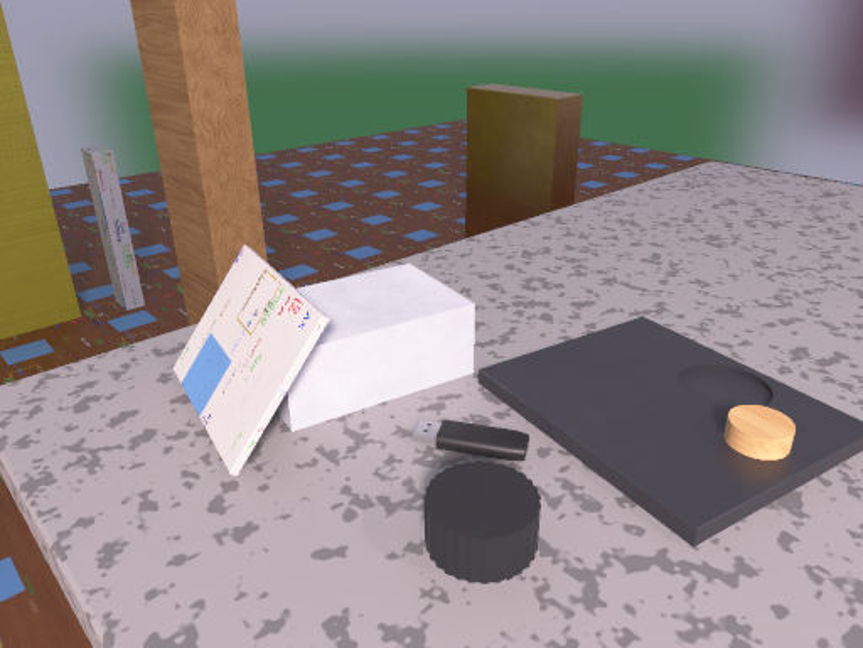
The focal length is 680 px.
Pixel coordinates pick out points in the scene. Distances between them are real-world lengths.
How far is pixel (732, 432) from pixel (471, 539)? 14 centimetres.
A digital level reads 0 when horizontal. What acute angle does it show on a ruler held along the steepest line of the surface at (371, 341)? 89 deg.
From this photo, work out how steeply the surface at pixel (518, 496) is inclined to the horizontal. 0 deg.
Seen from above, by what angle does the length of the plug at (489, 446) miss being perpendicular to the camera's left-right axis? 74 deg.
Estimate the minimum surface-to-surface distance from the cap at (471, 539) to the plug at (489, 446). 3 centimetres.
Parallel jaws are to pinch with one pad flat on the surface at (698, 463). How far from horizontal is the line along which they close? 90 deg.
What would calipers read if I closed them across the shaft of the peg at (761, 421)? 3 centimetres.
